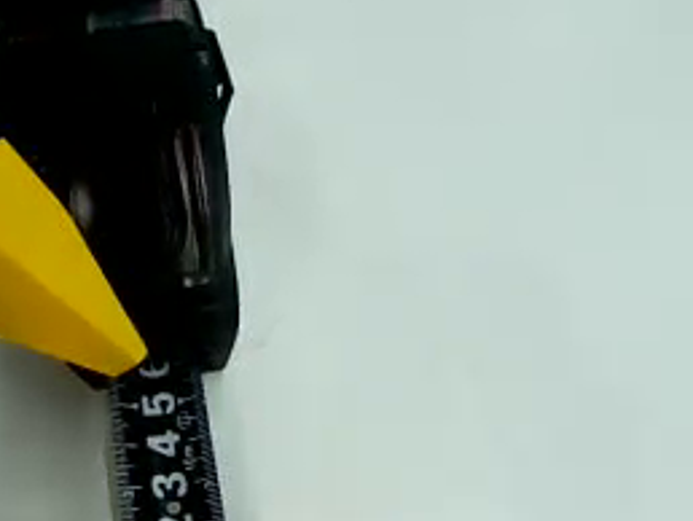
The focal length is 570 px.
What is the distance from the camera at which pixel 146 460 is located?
0.112m

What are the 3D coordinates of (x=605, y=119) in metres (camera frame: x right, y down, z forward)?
(0.118, -0.063, 0.230)

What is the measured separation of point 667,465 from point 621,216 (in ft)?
0.300

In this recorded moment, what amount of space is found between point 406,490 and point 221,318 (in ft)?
0.213

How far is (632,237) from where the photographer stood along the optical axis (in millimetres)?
195

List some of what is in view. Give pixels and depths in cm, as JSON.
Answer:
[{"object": "case", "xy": [138, 146], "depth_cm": 9.4}, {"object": "blade", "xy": [175, 487], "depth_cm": 11.2}]

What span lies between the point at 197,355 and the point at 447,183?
10.7 cm

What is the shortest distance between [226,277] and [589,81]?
0.692ft

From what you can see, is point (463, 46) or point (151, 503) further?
point (463, 46)

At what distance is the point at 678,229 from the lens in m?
0.203

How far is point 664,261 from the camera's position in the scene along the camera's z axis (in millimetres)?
192

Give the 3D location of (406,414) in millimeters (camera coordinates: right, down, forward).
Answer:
(17, 40, 146)

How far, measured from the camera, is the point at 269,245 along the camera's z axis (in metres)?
0.167

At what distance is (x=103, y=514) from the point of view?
4.69 inches

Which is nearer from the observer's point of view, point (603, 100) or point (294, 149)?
point (294, 149)

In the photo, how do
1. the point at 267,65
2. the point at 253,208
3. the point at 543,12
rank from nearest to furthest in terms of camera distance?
1. the point at 253,208
2. the point at 267,65
3. the point at 543,12

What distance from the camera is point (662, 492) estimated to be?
0.146 metres

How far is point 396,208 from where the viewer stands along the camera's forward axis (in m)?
0.182
